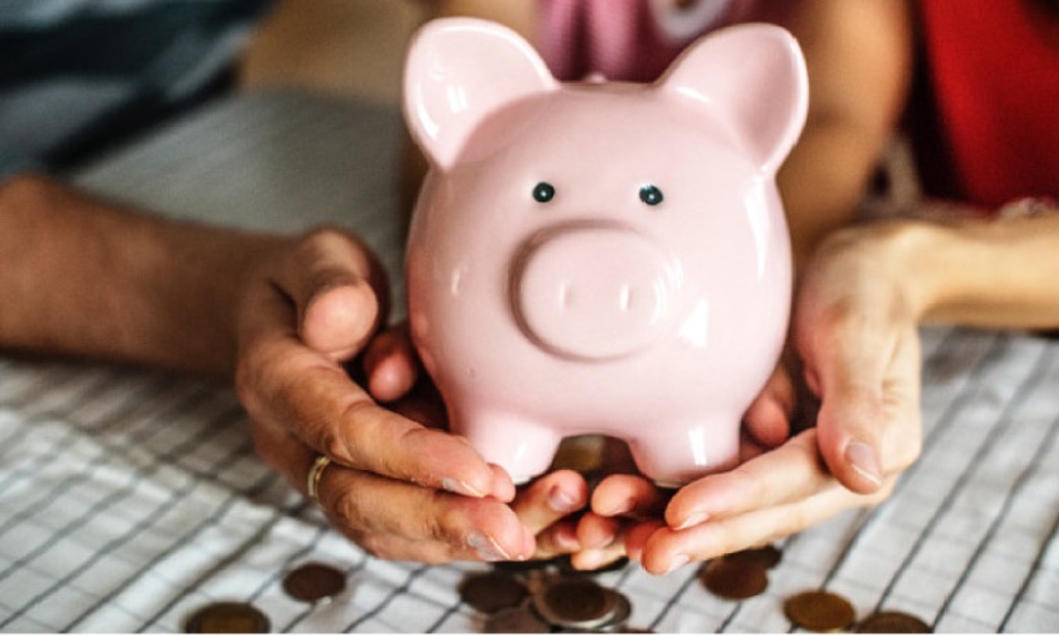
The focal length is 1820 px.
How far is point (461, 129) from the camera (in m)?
0.526
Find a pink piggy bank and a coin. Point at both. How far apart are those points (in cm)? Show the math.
Pink piggy bank: at (599, 243), depth ≈ 48.8 cm
Coin: at (575, 603), depth ≈ 56.1 cm
Difference across the image ≈ 10.8 cm
Depth difference = 56.1 − 48.8 = 7.3 cm
Straight-line distance = √(difference across the image² + depth difference²) = √(10.8² + 7.3²) = 13.0 cm
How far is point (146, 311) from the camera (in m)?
0.695
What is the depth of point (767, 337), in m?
0.519
